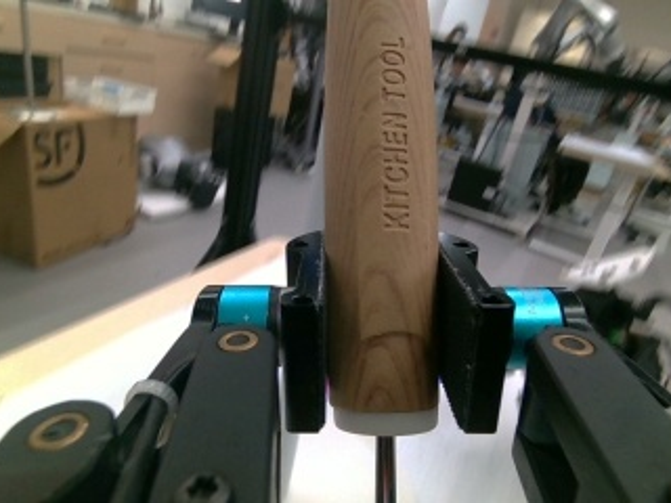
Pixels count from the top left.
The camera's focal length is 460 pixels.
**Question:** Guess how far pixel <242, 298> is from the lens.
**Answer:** Roughly 0.09 metres.

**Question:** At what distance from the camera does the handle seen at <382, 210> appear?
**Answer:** Roughly 0.08 metres.

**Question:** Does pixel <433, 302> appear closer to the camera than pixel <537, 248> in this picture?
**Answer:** Yes.

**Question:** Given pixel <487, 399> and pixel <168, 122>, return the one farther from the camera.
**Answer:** Pixel <168, 122>.

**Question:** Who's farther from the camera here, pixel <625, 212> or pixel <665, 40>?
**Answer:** Pixel <665, 40>.

